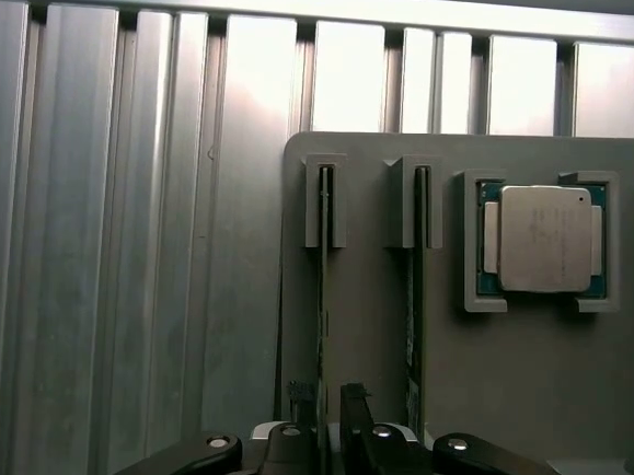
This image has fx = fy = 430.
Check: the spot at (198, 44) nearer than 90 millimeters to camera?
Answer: no
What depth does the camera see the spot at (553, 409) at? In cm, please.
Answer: 18.7 centimeters
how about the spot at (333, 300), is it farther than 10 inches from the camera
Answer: no
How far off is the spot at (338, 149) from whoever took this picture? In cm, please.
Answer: 18.6 centimeters
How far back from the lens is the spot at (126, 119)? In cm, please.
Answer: 18.8 centimeters
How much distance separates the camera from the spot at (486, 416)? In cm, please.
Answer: 18.5 centimeters
